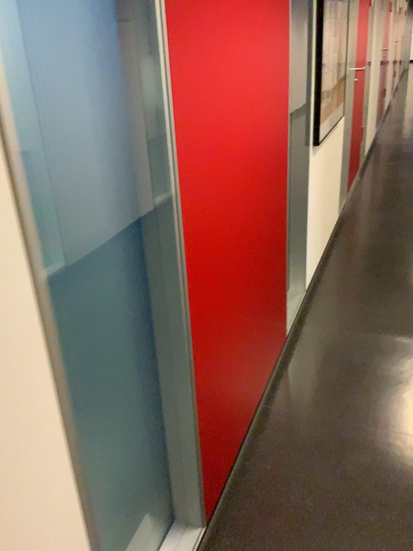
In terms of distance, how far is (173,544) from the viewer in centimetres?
144

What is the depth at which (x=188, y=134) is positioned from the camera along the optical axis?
43.7 inches

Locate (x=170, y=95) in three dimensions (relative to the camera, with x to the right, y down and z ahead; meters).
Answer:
(-0.07, -0.36, 1.02)

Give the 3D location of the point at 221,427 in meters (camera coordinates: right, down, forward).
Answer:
(0.05, 0.48, 1.65)

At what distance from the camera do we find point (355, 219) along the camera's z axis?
162 inches

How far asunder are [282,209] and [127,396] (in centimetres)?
119

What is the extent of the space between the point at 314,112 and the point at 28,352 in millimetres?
2193

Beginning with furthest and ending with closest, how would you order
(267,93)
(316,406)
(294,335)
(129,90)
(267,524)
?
(294,335), (316,406), (267,93), (267,524), (129,90)

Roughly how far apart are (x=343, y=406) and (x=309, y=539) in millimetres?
642

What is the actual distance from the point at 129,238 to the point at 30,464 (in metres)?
0.55

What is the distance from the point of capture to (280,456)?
1.83 metres

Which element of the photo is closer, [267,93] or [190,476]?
[190,476]

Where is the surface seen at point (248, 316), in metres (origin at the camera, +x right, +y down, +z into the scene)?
(0.14, 0.14, 1.76)

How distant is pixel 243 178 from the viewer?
1.57m

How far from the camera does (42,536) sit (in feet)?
2.48

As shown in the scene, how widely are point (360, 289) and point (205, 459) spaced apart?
70.5 inches

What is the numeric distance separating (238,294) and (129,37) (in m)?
0.87

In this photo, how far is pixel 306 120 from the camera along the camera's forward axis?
239cm

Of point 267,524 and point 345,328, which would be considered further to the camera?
point 345,328

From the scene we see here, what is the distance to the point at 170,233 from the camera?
1.11 m

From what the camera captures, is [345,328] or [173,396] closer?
[173,396]

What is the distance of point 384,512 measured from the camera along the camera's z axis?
161cm

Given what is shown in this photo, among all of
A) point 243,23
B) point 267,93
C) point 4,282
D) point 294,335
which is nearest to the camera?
point 4,282
